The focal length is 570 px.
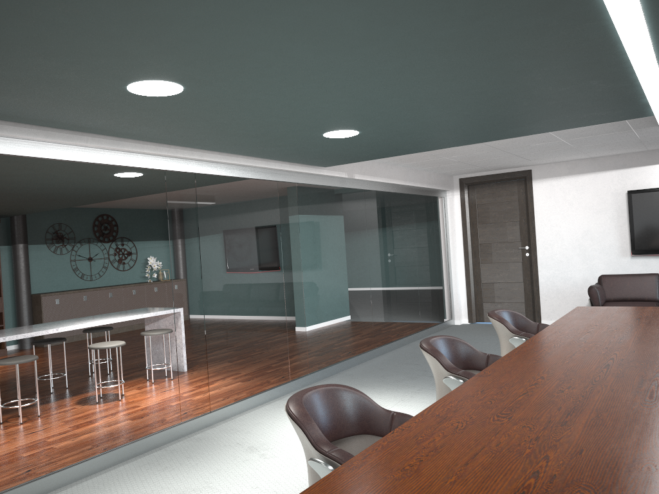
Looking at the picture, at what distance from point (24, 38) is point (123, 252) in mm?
9106

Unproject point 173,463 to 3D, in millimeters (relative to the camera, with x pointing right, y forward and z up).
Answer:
(-958, 3503, -1329)

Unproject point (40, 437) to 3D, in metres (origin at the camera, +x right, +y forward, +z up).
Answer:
(-2.13, 4.20, -1.40)

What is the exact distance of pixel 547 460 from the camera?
4.59 feet

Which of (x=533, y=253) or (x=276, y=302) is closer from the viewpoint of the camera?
(x=276, y=302)

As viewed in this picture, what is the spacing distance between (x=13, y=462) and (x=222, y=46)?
10.3ft

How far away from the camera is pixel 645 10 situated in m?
2.03

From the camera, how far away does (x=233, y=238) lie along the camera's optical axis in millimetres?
4556

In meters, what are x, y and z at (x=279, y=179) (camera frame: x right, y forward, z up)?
(-0.44, 5.07, 0.60)

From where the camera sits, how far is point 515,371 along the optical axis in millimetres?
2335

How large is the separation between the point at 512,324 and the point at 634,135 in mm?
3116

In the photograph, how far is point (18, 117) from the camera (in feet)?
9.62

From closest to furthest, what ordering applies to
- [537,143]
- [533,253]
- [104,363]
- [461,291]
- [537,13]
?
[537,13]
[537,143]
[104,363]
[533,253]
[461,291]

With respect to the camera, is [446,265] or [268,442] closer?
[268,442]

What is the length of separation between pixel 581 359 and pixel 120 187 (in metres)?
4.97

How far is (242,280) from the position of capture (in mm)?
4627

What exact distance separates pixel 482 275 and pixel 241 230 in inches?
186

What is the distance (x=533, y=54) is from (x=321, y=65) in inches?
35.8

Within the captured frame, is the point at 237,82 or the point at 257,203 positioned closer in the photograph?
the point at 237,82

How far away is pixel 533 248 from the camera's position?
786 cm

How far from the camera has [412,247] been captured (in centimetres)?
734

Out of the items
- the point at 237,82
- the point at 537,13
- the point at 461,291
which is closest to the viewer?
the point at 537,13

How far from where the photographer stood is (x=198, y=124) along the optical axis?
3352mm
